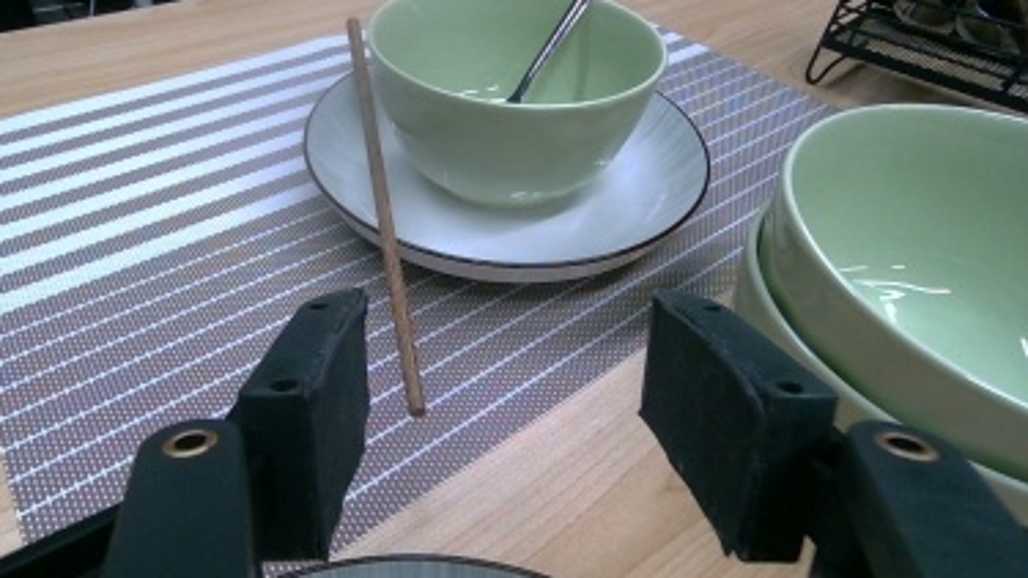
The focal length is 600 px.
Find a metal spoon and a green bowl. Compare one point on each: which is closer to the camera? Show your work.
Metal spoon: pixel (579, 6), depth ~ 27.3 cm
Green bowl: pixel (508, 154), depth ~ 21.9 cm
Compare the depths: 21.9 < 27.3
Answer: green bowl
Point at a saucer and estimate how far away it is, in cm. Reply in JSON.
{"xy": [563, 239], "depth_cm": 25.8}
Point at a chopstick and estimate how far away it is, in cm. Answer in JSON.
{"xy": [398, 324], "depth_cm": 18.8}
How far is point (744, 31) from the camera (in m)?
0.44
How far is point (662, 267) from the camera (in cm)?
25.9
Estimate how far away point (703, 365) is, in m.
0.08
